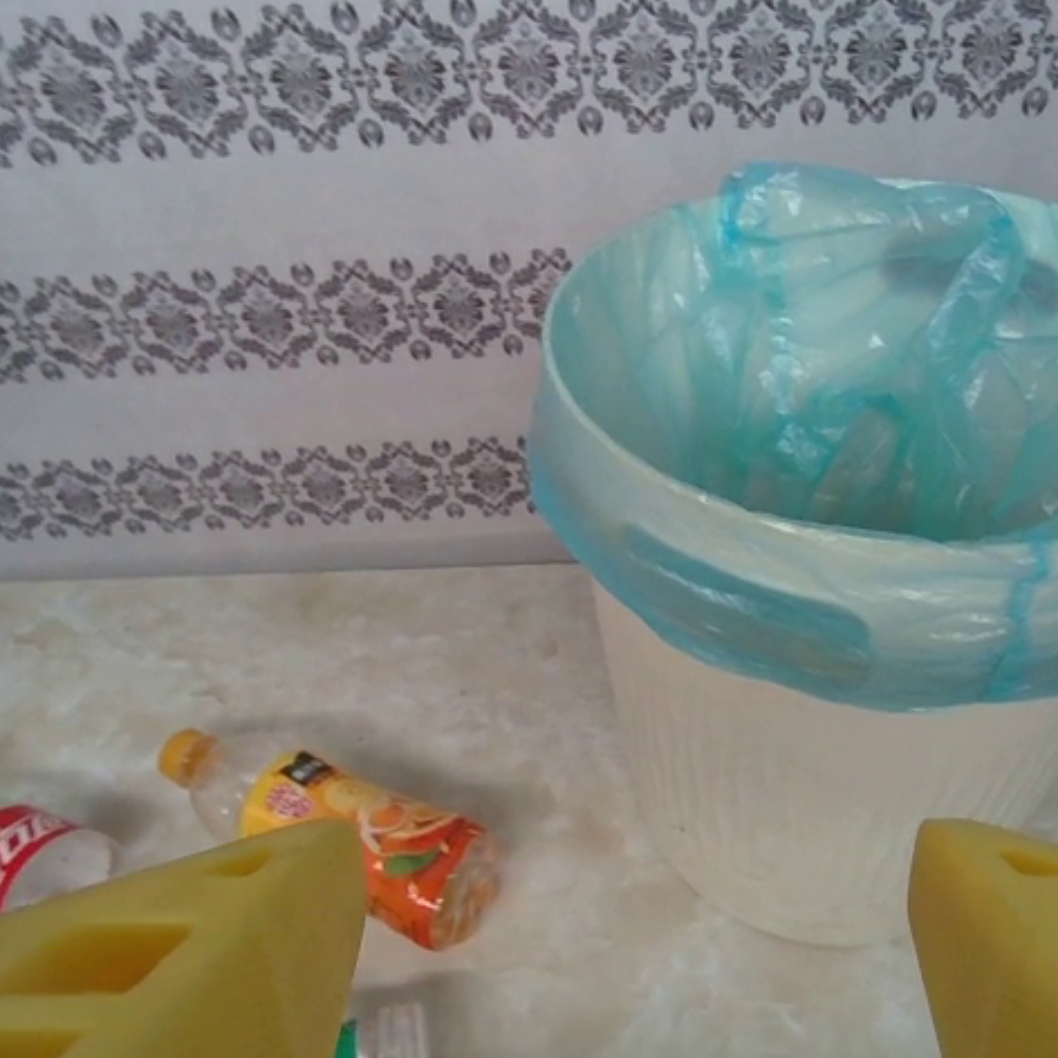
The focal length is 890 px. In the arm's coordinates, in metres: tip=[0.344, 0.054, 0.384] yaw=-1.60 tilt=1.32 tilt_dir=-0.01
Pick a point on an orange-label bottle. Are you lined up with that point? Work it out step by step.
Orange-label bottle: at (415, 843)
Going straight down, the gripper lands: below the picture
Offset right in the picture ≈ -0.124 m
Offset up in the picture ≈ 0.183 m
Picture right, in the arm's axes = (cos(yaw), sin(yaw)) = (cos(-1.60), sin(-1.60)) = (-0.029, -1.000)
Picture up, in the arm's axes = (-sin(yaw), cos(yaw)) = (1.000, -0.029)
Move = offset right × picture right + offset up × picture up = -0.124 × (-0.029, -1.000) + 0.183 × (1.000, -0.029) = (0.187, 0.119) m
Target = tip + move = (0.344, 0.054) + (0.187, 0.119) = (0.531, 0.173) m
Length of the move = √(0.187² + 0.119²) = 0.222 m
Lined up (within 0.02 m)? 0.222 ≥ 0.02, so no
